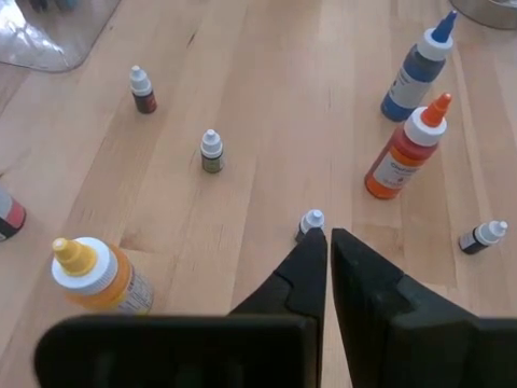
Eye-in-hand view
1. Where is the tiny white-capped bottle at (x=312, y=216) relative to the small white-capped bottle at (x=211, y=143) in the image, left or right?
Right
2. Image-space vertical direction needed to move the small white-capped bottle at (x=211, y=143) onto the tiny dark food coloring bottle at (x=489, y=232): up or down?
Down
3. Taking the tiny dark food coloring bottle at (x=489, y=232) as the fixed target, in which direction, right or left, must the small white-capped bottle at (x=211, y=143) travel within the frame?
Right
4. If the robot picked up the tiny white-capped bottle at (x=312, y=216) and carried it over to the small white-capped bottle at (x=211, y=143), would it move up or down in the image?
Up
